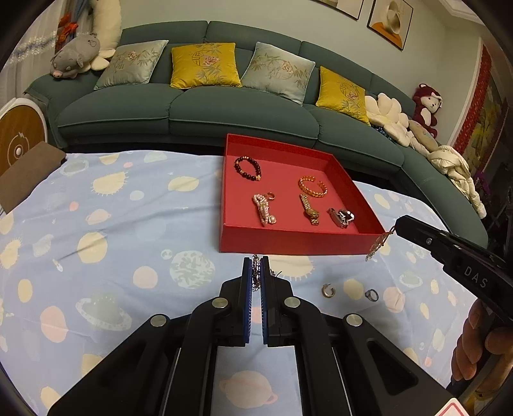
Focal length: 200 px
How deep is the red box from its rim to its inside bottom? ~1.9 inches.
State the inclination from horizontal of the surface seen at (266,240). ~88 deg.
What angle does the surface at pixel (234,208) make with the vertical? ~88 deg.
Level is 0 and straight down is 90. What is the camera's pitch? ~42 deg.
